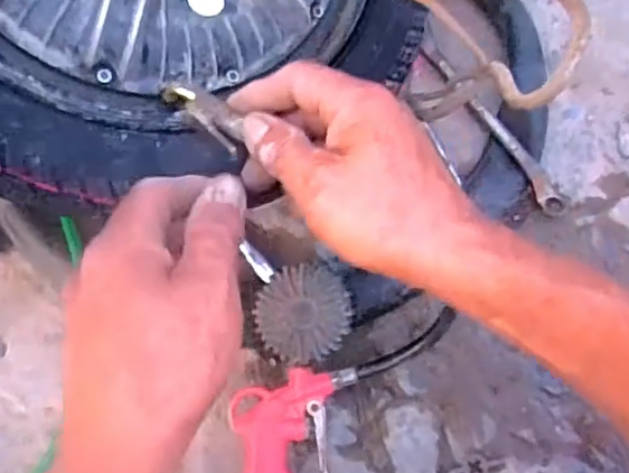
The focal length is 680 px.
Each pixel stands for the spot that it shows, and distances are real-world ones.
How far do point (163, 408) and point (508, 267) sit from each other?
5.87 inches

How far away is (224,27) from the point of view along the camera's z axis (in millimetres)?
369

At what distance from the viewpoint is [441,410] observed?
0.533 m

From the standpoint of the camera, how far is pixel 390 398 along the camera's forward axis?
53.9cm

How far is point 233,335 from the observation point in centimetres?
29.2

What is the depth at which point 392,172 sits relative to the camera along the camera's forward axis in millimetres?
293

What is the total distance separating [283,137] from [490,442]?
0.325 m

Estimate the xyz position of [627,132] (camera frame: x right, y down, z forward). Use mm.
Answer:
(274, -90, 564)

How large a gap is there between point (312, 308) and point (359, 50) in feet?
0.632

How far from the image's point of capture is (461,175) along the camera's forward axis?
55.7cm

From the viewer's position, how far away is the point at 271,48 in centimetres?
39.1

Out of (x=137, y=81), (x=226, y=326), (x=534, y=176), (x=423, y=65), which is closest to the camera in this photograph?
(x=226, y=326)

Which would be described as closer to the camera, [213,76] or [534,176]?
[213,76]

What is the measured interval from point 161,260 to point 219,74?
0.133 m

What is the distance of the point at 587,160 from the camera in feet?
1.841

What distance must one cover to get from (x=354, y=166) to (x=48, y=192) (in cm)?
16.2

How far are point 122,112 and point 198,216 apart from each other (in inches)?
3.55

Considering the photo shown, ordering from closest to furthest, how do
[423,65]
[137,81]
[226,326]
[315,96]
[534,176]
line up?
[226,326], [315,96], [137,81], [534,176], [423,65]

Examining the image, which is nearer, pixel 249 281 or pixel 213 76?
pixel 213 76

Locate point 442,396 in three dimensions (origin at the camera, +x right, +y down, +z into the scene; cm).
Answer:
(10.1, 12.4, 53.4)

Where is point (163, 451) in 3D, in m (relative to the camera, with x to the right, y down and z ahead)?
(-0.056, 0.080, 0.270)

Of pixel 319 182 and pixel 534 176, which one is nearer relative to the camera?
pixel 319 182

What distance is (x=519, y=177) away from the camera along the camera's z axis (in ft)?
1.769
